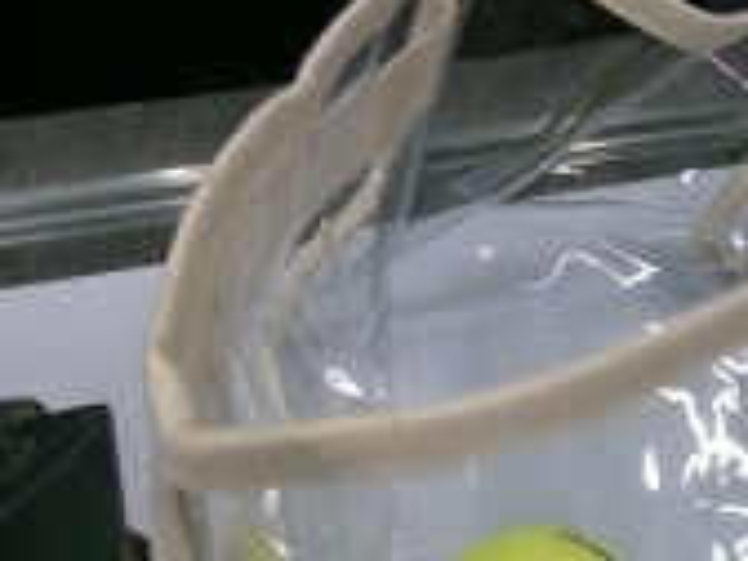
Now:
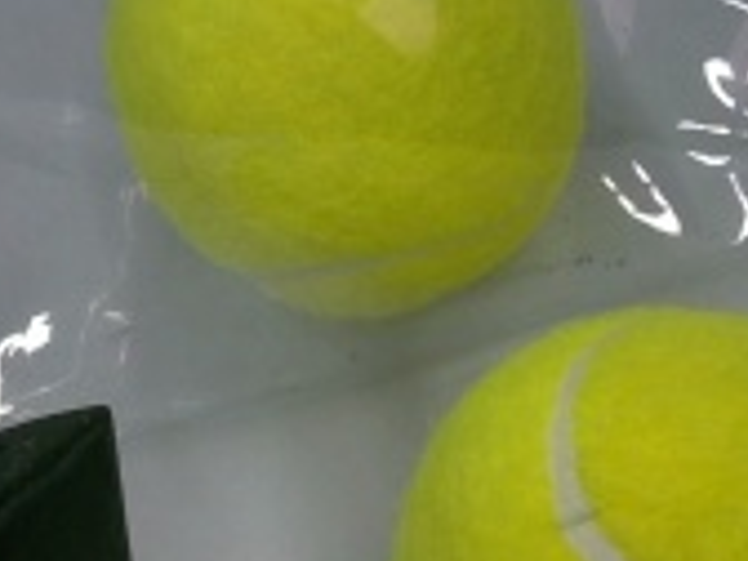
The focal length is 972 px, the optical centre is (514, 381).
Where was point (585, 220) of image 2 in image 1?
out of view
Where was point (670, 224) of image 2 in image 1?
out of view
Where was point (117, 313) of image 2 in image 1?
out of view
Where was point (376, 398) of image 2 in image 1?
out of view
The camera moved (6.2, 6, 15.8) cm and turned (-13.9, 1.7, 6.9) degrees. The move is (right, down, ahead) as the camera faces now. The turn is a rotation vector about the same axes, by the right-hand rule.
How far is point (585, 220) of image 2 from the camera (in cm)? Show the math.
Same point in image 1: out of view, so can't triangulate
Depth by eye ≈ 16.9 cm
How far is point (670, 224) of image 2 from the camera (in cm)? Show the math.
Same point in image 1: out of view, so can't triangulate
Depth by eye ≈ 16.8 cm
